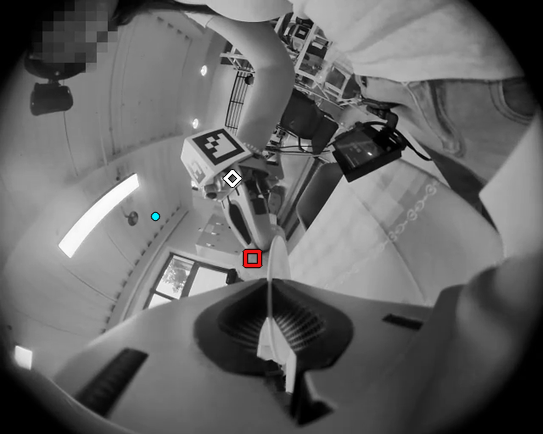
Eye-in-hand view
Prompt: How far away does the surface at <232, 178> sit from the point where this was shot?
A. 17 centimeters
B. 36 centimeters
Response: A

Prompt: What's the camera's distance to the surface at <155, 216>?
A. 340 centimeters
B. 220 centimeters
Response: B

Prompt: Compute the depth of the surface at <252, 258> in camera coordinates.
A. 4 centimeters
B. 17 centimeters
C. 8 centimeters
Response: B

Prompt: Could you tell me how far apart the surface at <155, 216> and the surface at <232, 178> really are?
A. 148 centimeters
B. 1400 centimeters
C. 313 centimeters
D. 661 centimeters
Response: C

